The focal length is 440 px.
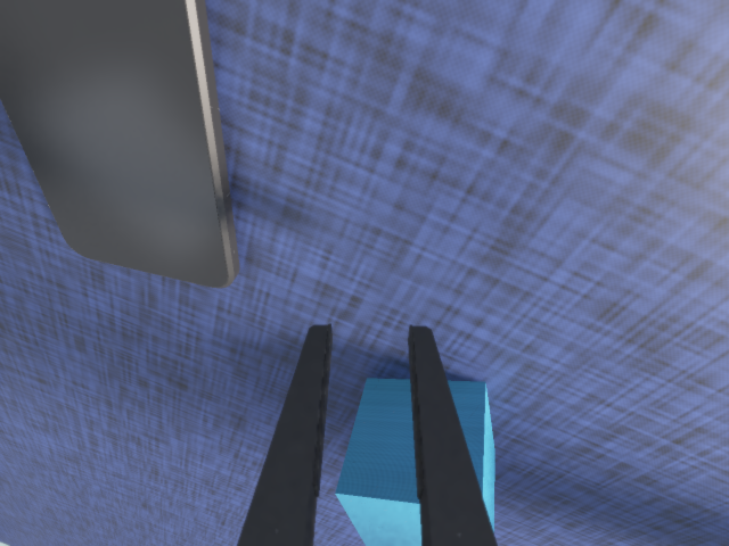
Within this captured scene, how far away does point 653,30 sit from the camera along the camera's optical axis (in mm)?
98

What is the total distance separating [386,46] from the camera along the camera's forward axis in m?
0.11

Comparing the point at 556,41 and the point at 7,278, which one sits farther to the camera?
the point at 7,278

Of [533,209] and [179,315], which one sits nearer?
[533,209]

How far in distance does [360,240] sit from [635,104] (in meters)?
0.09

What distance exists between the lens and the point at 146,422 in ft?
0.96

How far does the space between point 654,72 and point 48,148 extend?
181 millimetres

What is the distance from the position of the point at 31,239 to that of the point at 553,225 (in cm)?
21.5

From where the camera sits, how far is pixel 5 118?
0.512 feet

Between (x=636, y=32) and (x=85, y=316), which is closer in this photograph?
(x=636, y=32)

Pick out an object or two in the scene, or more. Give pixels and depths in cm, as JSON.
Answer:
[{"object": "cube", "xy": [390, 460], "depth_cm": 17.0}, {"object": "phone", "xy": [123, 131], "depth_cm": 13.8}]

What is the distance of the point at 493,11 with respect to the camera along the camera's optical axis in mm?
103

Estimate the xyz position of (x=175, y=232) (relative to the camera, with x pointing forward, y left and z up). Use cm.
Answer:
(16.1, 6.9, 1.5)

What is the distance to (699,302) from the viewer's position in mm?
139

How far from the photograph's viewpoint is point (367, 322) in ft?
0.59

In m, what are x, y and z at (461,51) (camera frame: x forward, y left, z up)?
(0.109, -0.024, 0.055)

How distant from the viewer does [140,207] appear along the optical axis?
0.16 m

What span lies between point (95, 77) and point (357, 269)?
10.0cm
